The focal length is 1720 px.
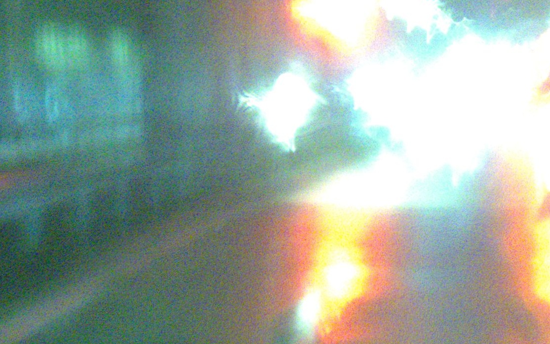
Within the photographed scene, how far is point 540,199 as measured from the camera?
23154 mm

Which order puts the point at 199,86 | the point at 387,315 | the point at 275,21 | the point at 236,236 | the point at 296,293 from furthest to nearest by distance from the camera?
the point at 275,21 → the point at 199,86 → the point at 236,236 → the point at 296,293 → the point at 387,315

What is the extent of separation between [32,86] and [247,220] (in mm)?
53580

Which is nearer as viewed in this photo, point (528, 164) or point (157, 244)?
point (157, 244)

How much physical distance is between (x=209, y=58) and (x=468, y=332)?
1643cm

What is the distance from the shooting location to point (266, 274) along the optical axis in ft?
49.3

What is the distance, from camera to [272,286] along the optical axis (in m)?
14.3

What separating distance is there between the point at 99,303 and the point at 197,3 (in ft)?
50.9

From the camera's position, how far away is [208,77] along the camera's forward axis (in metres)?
27.9

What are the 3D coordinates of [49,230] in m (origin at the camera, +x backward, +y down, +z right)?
(-15.08, 0.51, -1.96)

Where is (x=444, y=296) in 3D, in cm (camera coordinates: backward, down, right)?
(-1355, 97, 133)

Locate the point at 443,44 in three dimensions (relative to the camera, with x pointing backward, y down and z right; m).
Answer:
(-74.64, -5.51, 7.31)

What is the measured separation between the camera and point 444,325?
476 inches

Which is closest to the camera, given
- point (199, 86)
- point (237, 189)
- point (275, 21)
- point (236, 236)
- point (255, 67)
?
point (236, 236)

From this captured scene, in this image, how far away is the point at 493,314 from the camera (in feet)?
42.1

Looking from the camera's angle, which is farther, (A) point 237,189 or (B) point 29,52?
(B) point 29,52

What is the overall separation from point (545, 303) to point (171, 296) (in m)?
2.89

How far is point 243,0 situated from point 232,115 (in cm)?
240

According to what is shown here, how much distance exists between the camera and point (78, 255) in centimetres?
1498

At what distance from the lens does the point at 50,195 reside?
1371 cm

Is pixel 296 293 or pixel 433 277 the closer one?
pixel 296 293

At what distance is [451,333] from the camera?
37.6 ft

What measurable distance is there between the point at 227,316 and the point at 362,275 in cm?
353
